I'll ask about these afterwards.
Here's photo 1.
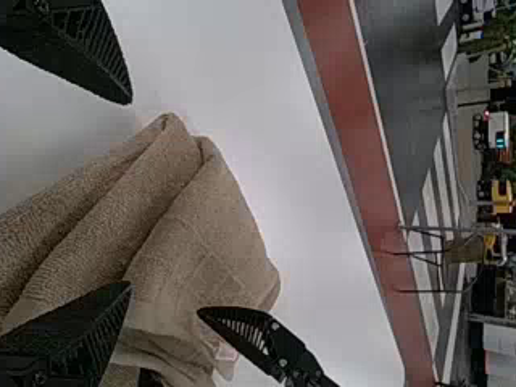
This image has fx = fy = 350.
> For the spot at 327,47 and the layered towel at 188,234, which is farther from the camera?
The farther one is the spot at 327,47.
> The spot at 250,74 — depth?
Approximately 0.380 m.
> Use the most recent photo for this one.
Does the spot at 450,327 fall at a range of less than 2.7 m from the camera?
No.
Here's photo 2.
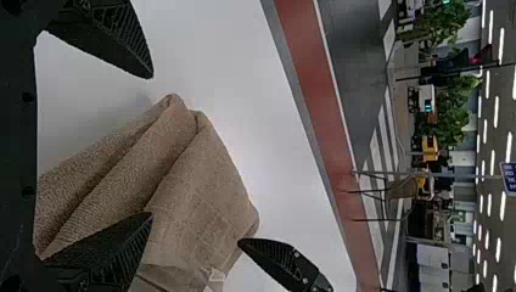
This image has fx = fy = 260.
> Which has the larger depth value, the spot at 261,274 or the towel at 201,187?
The spot at 261,274, it's more distant.
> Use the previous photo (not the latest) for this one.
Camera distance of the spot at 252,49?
I'd say 0.382 m.
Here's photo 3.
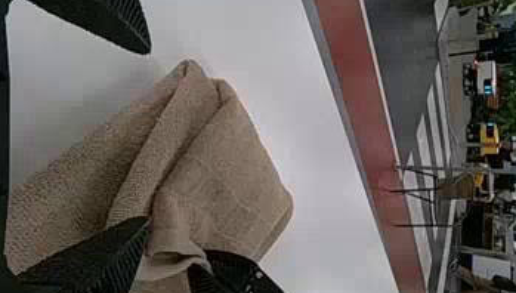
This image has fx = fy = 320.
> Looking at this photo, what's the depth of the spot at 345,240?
I'd say 0.558 m.
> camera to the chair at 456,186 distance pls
Roughly 3.081 m.
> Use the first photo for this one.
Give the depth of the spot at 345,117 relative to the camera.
About 2.628 m from the camera.
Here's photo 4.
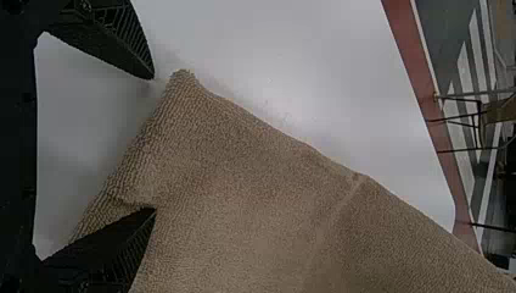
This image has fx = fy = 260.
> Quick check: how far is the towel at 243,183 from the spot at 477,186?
That's roughly 5.537 m.
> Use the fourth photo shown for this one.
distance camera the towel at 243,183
0.228 m.
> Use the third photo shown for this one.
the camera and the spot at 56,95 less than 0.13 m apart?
No.
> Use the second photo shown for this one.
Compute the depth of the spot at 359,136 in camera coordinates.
3.797 m.
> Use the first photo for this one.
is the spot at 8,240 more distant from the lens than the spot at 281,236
No.
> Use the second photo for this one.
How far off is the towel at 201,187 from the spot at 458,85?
approx 9.289 m
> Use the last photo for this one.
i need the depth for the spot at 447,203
Somewhere near 0.641 m.
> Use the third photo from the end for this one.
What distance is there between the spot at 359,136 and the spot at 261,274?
Best guess: 3.691 m.
